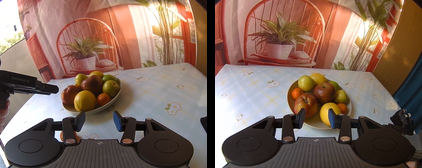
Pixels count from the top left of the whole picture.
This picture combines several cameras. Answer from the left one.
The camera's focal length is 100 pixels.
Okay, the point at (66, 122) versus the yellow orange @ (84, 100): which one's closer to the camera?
point at (66, 122)
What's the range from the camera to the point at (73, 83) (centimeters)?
46.0
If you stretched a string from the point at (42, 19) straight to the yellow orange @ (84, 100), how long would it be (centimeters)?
67.4
